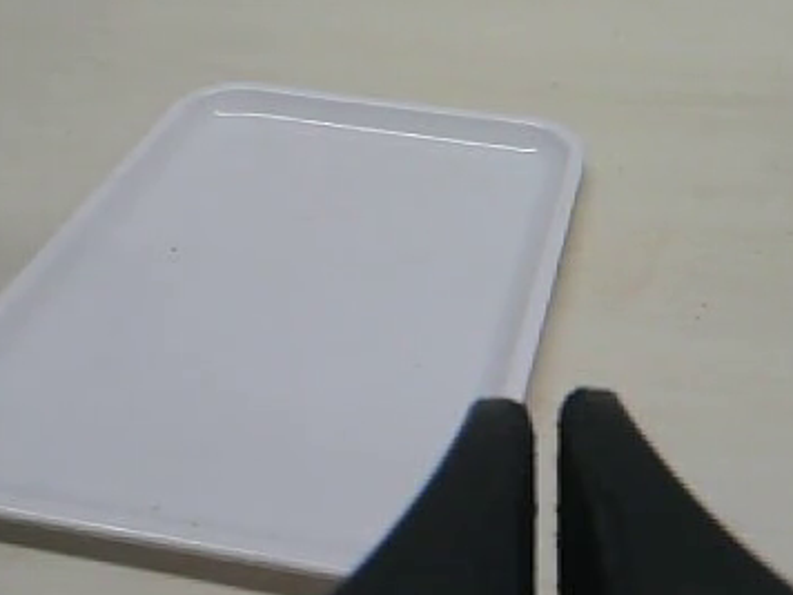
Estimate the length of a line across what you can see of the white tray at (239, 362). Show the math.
Physical span ≈ 19.5 cm
Opposite edges: (20, 276), (529, 366)
Span in pixels = √((529 − 20)² + (366 − 276)²) = 517 px
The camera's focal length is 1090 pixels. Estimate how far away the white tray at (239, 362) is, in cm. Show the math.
Depth = focal length × physical span ÷ span in pixels = 1090 × 19.5 ÷ 517 = 41.1 cm
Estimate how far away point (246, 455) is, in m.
0.36
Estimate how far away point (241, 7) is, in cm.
63.0
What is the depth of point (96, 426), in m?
0.37
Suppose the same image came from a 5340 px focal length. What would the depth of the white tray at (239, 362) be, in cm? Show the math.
Depth = focal length × physical span ÷ span in pixels = 5340 × 19.5 ÷ 517 = 201.4 cm
